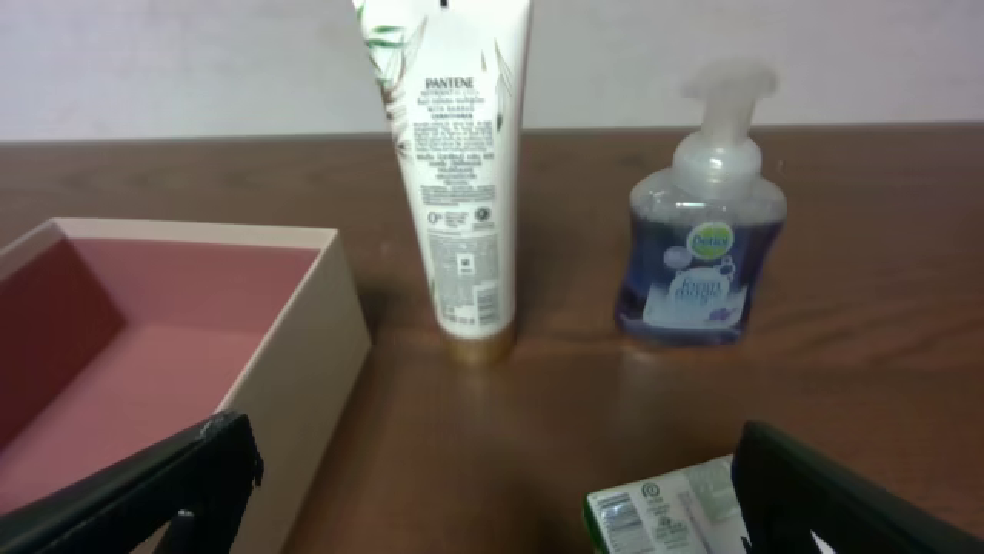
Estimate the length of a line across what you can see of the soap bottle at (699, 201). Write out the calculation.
Physical size ≈ 7.8 cm
Endpoints: (631, 192), (786, 213)
Apparent size = sqrt((786 - 631)^2 + (213 - 192)^2) = 156 px
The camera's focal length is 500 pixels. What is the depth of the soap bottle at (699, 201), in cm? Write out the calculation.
Depth = focal length * physical size / apparent size = 500 * 7.8 / 156 = 25.0 cm
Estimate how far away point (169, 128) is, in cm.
62.0
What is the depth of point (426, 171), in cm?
24.0
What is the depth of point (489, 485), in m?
0.253
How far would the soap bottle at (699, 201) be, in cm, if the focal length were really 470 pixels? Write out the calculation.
Depth = focal length * physical size / apparent size = 470 * 7.8 / 156 = 23.5 cm
